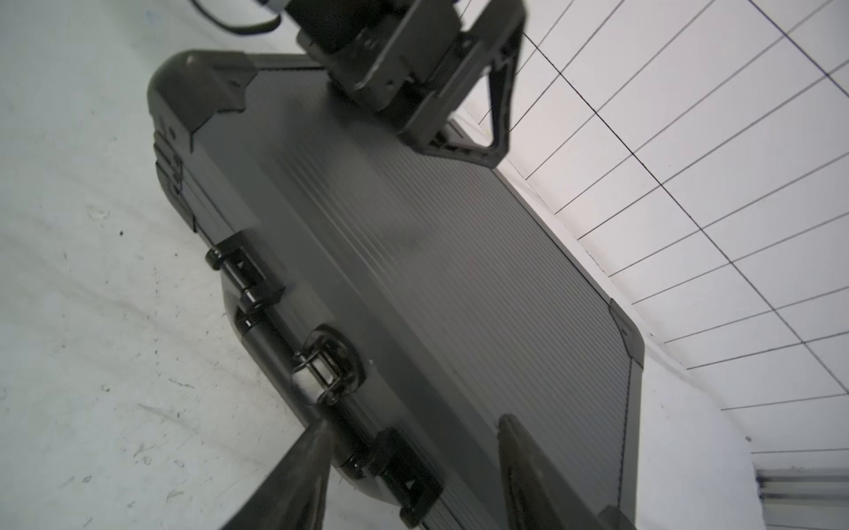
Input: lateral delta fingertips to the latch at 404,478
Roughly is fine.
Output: About 1cm left.
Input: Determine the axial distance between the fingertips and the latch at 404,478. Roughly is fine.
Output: 2cm in the pointing direction.
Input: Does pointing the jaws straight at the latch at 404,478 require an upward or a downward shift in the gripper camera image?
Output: Down.
